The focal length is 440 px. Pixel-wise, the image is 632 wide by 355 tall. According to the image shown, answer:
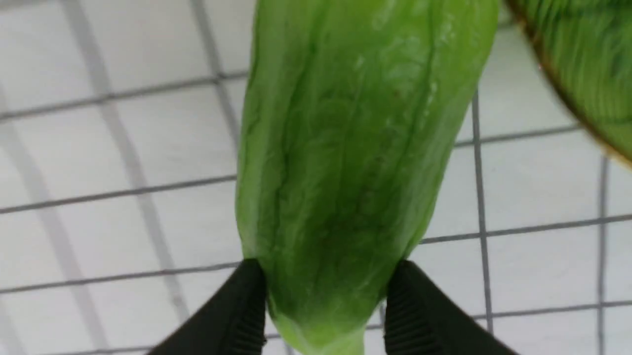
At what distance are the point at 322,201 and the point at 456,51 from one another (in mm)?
39

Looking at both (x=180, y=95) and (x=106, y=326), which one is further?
(x=106, y=326)

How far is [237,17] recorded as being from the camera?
5.98 inches

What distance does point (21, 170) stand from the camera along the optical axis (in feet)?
0.594

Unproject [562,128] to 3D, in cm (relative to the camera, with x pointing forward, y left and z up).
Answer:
(15.9, -8.7, 1.9)

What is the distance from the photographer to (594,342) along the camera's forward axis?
0.628 feet

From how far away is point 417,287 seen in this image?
0.320ft

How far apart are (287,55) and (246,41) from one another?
7.9 centimetres

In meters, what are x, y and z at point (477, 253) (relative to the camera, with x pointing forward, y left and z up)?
(0.181, -0.064, -0.029)

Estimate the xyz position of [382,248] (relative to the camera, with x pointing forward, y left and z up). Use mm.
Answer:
(97, -14, -14)

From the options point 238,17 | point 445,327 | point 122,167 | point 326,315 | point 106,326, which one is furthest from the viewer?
point 106,326

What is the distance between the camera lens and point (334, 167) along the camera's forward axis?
0.288ft

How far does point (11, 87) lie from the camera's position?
168mm

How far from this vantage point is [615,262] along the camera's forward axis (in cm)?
17.8

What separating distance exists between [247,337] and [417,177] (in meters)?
0.049

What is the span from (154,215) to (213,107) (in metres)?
0.054

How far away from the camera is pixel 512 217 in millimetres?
174

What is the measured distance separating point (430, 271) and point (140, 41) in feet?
0.466

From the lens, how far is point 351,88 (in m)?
0.081

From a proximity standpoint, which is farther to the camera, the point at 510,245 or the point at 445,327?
the point at 510,245

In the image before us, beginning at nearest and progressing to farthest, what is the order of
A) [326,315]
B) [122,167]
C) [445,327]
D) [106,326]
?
1. [445,327]
2. [326,315]
3. [122,167]
4. [106,326]

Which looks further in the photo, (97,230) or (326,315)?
(97,230)

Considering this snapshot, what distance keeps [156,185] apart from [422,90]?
0.421ft
